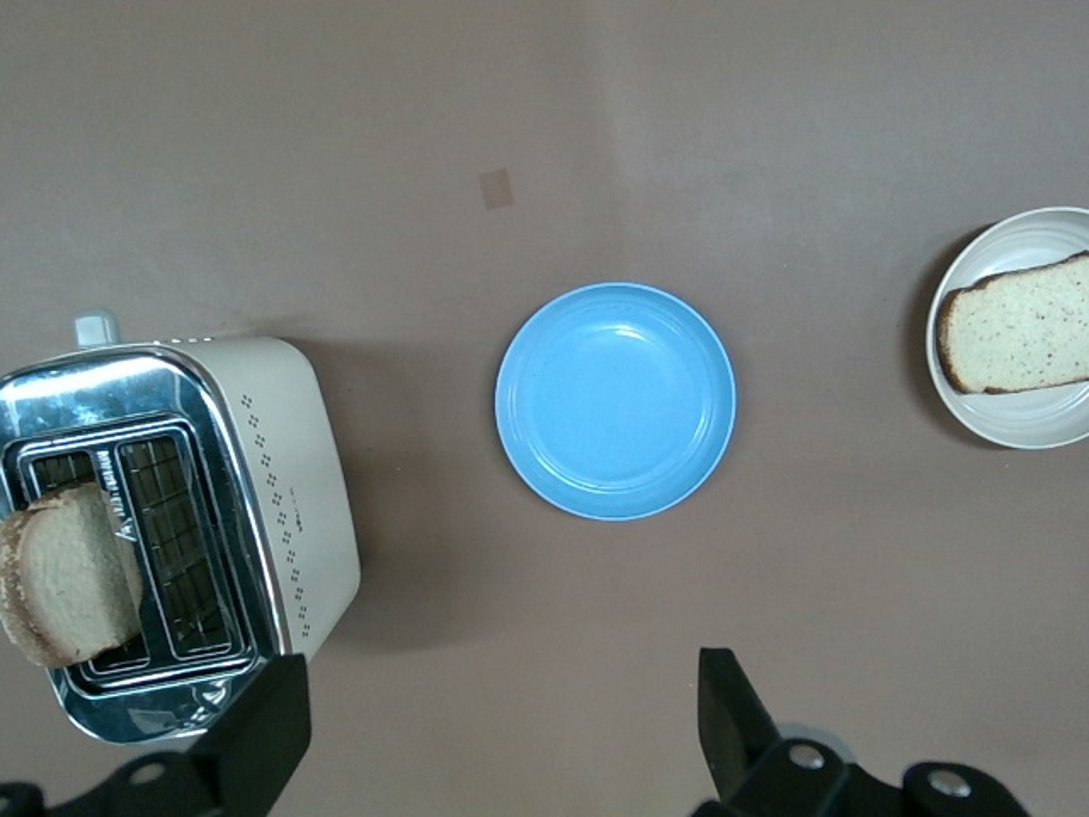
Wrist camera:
Would the toaster need to be nudged right or left to be horizontally centred in the image?
1) left
2) right

2

For a robot that picked up the toaster, which way would it carry it to reach the blue plate at pixel [615, 390], left or right in the frame?
1) right
2) left

1

Considering the gripper fingers open to 120mm, is the blue plate at pixel [615, 390] too wide to fit between them?
1) No
2) Yes

2

left or right: which way does the blue plate at pixel [615, 390] go to reach the slice?
1) left
2) right

1

Which way, closer to the camera or farther from it, must the blue plate at pixel [615, 390] be carried to arrive at the slice?
1) farther
2) closer

2

Ignoring left and right, is the toaster up or down from the slice in the picture?
1) up
2) down

1

